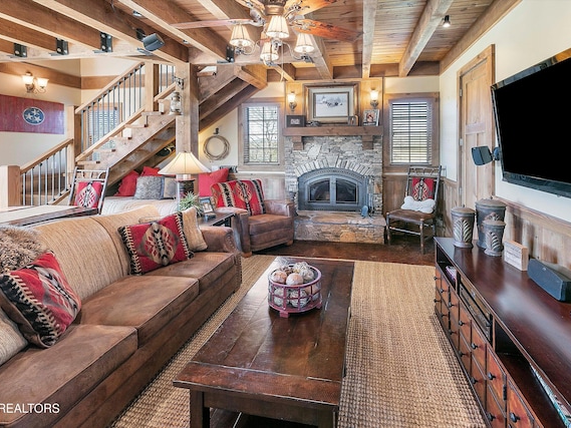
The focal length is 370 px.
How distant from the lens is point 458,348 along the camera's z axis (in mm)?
2268

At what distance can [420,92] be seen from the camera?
234 inches

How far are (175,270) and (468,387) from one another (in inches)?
81.6

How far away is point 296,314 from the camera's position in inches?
80.2

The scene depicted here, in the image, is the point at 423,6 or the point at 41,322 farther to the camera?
the point at 423,6

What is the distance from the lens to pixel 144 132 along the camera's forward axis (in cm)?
561

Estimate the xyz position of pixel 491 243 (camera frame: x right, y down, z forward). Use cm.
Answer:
(139, 20, 250)

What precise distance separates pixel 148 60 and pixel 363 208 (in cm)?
374

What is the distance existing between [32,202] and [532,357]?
6720 millimetres

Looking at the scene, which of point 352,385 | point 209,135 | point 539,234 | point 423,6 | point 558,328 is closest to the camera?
point 558,328

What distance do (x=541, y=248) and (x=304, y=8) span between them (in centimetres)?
222

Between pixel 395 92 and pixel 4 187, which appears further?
pixel 395 92

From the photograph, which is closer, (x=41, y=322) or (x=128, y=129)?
(x=41, y=322)

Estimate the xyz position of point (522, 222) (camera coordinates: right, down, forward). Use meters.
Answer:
(1.77, 0.06, 2.75)

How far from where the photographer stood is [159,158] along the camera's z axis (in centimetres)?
687

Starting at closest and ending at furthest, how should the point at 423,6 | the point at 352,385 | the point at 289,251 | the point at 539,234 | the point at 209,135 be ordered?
the point at 352,385
the point at 539,234
the point at 423,6
the point at 289,251
the point at 209,135

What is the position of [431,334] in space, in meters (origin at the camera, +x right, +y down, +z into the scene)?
(1.05, 0.87, 2.67)

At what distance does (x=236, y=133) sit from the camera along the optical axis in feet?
21.9

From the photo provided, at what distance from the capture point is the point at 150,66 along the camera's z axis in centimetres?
584

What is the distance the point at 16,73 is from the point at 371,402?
728cm

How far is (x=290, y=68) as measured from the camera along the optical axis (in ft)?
19.6

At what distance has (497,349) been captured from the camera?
5.35 feet

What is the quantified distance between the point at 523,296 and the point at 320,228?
398 cm
